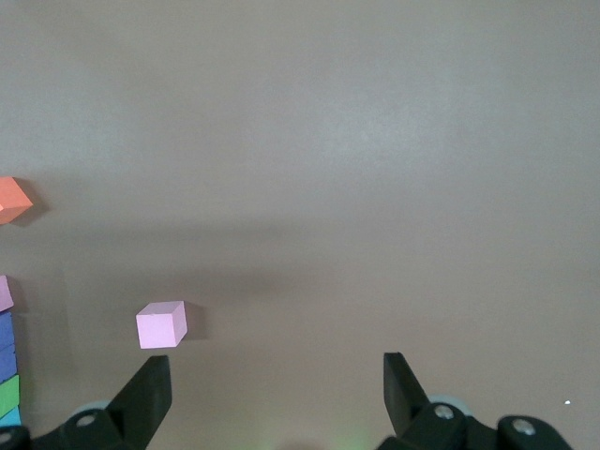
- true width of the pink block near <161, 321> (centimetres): 7.9
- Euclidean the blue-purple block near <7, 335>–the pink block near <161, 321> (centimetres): 31.3
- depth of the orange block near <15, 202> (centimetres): 59.3
